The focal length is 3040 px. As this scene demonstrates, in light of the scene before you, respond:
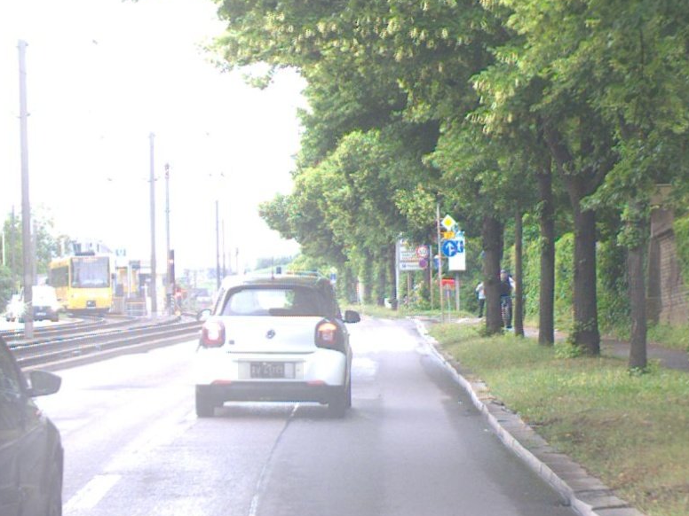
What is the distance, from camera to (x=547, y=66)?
41543 mm

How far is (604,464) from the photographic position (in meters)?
22.9

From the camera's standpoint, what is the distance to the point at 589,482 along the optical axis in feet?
69.7

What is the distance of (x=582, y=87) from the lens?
4078 cm

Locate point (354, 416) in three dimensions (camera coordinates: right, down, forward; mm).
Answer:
(107, 1654, 31953)

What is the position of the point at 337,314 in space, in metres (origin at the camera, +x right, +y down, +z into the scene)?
(-0.07, 0.58, 31.78)

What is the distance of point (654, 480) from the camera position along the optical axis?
2048 centimetres

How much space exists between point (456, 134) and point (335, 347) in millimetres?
35385

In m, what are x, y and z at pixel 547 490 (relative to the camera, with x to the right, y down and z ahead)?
(1.41, 1.60, 21.07)

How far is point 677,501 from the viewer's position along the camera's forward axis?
60.4ft

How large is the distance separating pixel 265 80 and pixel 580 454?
28.6 m

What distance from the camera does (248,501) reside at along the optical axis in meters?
20.2

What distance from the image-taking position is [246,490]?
2095 centimetres

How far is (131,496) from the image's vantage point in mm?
20498
